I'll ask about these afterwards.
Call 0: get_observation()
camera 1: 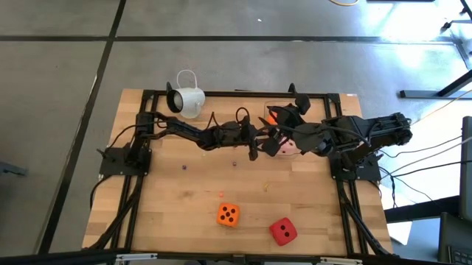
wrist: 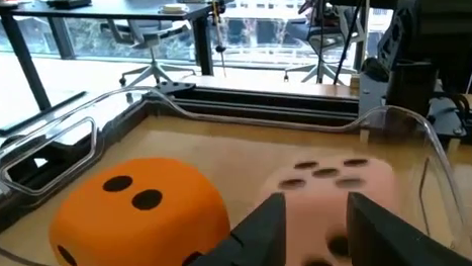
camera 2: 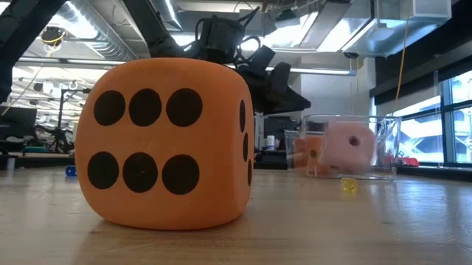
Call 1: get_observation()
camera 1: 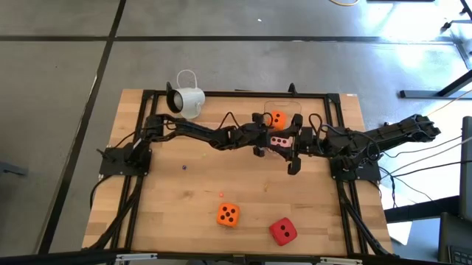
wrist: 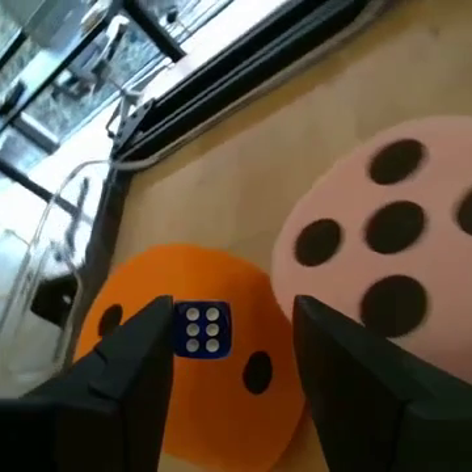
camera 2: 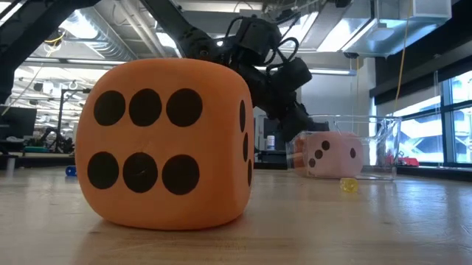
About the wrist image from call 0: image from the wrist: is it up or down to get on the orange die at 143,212 In the camera picture, the vertical way to aim at the orange die at 143,212 is down.
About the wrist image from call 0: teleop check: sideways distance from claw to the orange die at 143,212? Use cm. The lateral move that lines the hand up with the orange die at 143,212 is 8.5 centimeters to the left.
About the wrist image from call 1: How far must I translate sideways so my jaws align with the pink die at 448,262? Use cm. In the left-right direction, the pink die at 448,262 is displaced from the claw by 5.5 centimeters to the right.
